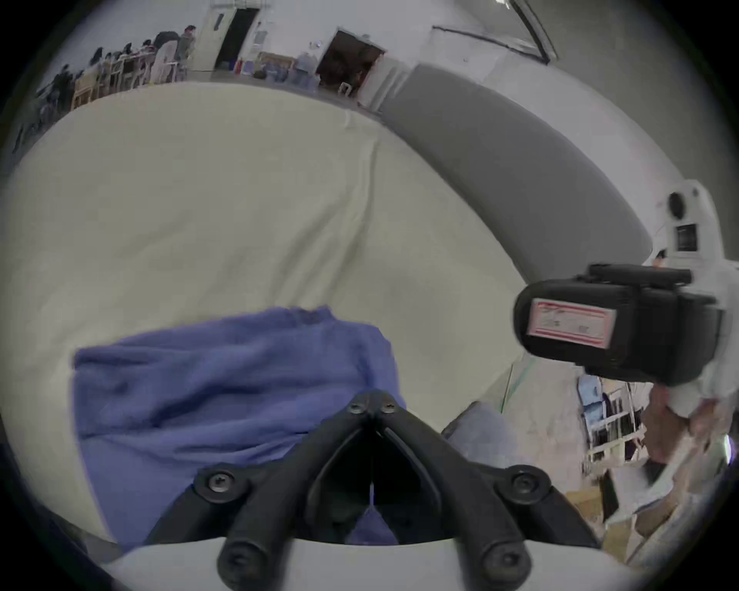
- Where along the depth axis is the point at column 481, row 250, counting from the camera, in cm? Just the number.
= 57.0
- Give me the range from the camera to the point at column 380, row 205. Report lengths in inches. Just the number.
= 16.2
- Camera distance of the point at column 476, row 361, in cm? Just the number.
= 31.8
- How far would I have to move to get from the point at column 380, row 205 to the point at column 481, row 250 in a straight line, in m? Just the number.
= 0.343
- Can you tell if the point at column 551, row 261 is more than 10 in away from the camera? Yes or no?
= yes
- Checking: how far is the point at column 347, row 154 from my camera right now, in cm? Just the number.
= 49.7
